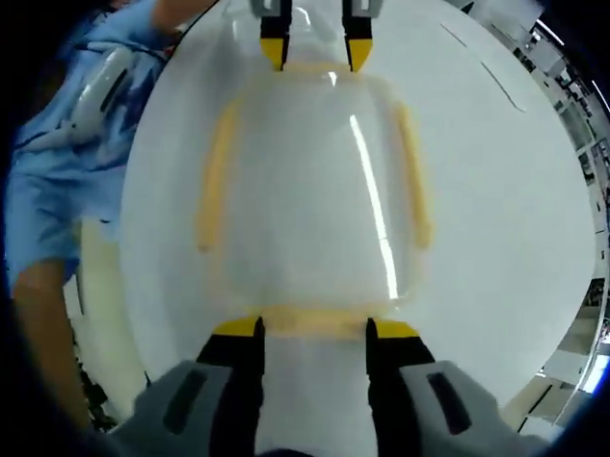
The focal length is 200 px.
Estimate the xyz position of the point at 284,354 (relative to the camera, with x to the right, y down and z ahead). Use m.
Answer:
(-0.014, 0.082, 0.114)

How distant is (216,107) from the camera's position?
0.147 m

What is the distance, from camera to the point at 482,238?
12.0 centimetres

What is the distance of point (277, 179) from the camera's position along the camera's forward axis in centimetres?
13.2

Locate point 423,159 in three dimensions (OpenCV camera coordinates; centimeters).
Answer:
(9.1, -5.5, 13.2)

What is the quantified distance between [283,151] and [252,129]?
34 mm

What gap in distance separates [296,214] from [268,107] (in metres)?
0.095

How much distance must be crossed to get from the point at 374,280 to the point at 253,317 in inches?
2.98

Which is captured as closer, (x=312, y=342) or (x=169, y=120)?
(x=312, y=342)

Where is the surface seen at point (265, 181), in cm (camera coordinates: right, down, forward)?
(-2.7, -3.2, 13.3)

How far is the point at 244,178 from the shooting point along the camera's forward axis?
0.134 m

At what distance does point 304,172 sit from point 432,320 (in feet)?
0.455

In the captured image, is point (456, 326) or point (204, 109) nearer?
point (456, 326)

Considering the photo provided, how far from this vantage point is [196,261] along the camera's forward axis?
4.95 inches

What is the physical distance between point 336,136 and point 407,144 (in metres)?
0.056

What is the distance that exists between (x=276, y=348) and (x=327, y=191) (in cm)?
10.8

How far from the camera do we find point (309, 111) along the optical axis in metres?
0.141

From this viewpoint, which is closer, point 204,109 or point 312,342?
point 312,342

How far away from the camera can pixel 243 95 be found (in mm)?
148

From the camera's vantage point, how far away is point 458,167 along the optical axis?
5.12 inches

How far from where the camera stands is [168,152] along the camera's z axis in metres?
0.142
